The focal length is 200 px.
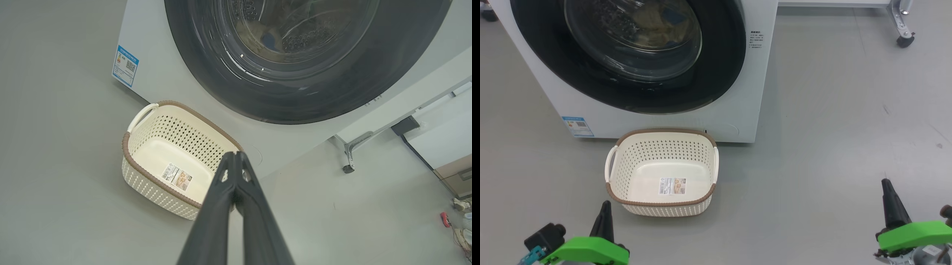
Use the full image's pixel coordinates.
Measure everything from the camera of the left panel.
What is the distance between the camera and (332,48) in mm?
405

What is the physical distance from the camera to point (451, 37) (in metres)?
0.328

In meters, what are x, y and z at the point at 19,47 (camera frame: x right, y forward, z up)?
(-0.611, 0.511, 0.240)

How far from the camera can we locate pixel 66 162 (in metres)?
0.434

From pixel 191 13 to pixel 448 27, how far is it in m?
0.471

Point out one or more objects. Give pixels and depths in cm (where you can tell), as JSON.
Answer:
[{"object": "low cabinet", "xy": [463, 170]}, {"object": "door", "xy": [380, 69], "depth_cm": 35.8}]

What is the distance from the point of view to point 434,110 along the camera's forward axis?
2.939m

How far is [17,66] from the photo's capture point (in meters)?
0.483

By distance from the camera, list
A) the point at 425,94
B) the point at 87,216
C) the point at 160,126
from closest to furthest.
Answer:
the point at 87,216 → the point at 160,126 → the point at 425,94

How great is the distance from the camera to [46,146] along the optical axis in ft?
1.407

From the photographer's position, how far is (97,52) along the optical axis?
2.176ft

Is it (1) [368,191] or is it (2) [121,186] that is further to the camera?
(1) [368,191]

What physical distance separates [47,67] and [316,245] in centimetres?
104.9

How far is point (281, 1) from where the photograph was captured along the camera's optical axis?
405 mm

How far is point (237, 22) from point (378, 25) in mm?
279

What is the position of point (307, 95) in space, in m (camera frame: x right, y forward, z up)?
(0.157, 0.436, 0.082)

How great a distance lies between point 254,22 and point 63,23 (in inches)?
27.06

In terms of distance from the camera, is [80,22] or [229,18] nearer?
[229,18]
